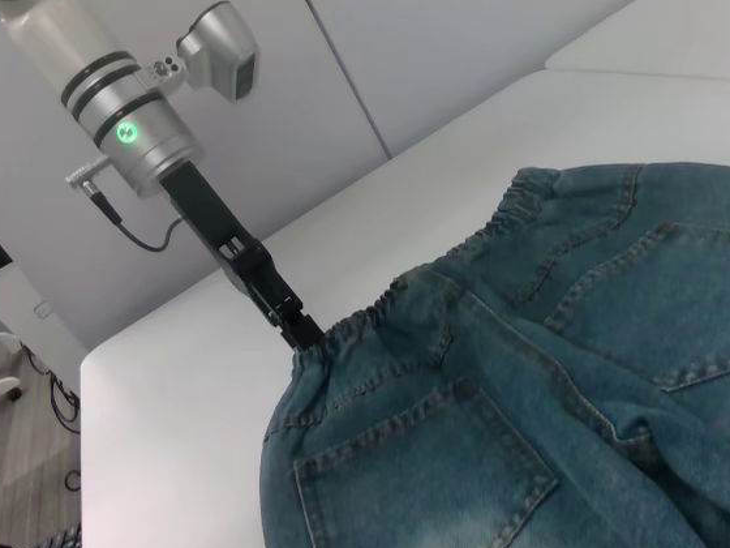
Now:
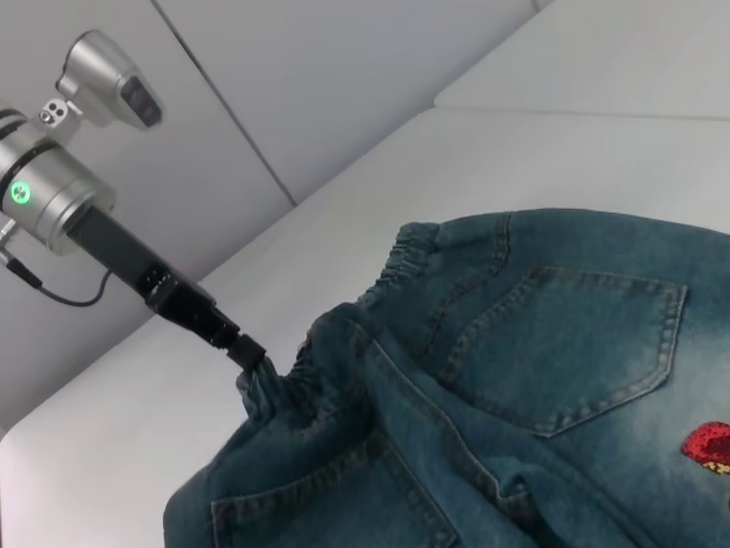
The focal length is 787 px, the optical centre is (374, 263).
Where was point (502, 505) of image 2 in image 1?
[620, 447]
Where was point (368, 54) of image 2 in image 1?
[484, 9]
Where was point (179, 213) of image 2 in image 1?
[276, 153]
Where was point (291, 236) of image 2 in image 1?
[386, 187]
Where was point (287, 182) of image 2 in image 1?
[386, 134]
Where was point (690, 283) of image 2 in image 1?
out of view
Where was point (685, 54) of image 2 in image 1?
out of view
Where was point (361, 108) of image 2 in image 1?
[470, 66]
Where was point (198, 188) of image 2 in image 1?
[298, 130]
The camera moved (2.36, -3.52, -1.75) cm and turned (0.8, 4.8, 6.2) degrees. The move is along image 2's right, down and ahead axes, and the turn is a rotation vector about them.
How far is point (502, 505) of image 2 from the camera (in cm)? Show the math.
Same point in image 1: (620, 447)
Lens distortion: small
Without the rotation = (620, 447) rotated by (-0.8, -4.8, -6.2) degrees = (569, 431)
Parallax in y = 431 − 505 = -74 px
Pixels from centre = 431 − 263 = 168 px
Depth = (focal length × move down − pixels from centre × move ahead) ÷ parallax = (787 × (-3.52) − 168 × (-1.75)) ÷ (-74) = (-2770.24 − (-294)) ÷ (-74) = -2476.24 ÷ (-74) = 33.5 cm
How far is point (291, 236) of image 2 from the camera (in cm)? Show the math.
Same point in image 1: (386, 187)
Lens distortion: small
Without the rotation = (386, 187) rotated by (-0.8, -4.8, -6.2) degrees = (312, 201)
Parallax in y = 201 − 236 = -35 px
Pixels from centre = 201 − 263 = -62 px
Depth = (focal length × move down − pixels from centre × move ahead) ÷ parallax = (787 × (-3.52) − (-62) × (-1.75)) ÷ (-35) = (-2770.24 − 108.5) ÷ (-35) = -2878.74 ÷ (-35) = 82.2 cm
